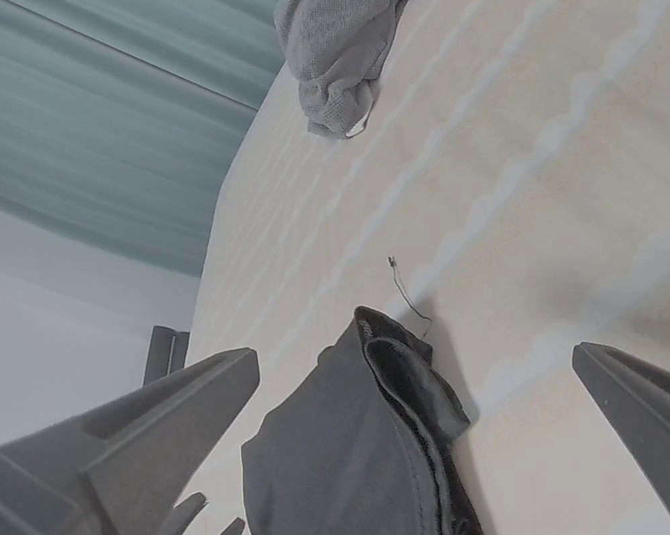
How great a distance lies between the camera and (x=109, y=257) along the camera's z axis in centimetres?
250.0

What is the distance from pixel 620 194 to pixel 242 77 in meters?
1.72

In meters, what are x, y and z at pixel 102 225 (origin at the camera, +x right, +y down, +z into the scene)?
(-1.645, -0.216, 2.283)

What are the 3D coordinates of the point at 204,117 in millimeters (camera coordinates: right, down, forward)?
(-697, -730, 1655)

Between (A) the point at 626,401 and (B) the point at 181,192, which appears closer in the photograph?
(A) the point at 626,401

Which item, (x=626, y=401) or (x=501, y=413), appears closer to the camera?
(x=626, y=401)

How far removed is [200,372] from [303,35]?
36.1cm

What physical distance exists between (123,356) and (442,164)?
3.05m

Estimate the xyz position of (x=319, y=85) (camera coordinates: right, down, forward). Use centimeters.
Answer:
(-2.1, -17.7, 31.3)

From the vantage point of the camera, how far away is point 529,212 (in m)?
0.14

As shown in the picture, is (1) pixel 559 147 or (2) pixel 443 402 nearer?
(1) pixel 559 147

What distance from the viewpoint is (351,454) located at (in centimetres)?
20.7

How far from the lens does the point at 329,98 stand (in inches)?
12.31

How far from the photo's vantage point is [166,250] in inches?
99.17

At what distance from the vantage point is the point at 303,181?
45.9 centimetres

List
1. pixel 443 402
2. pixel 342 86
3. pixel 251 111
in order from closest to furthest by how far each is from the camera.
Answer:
1. pixel 443 402
2. pixel 342 86
3. pixel 251 111

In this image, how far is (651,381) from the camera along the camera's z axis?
0.188ft

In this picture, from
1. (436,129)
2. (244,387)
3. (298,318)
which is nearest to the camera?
(244,387)

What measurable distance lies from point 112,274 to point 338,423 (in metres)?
2.77

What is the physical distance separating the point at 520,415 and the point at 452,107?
0.617 feet

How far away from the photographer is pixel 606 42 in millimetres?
106

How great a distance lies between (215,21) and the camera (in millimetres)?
1248

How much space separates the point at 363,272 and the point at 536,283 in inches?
5.84
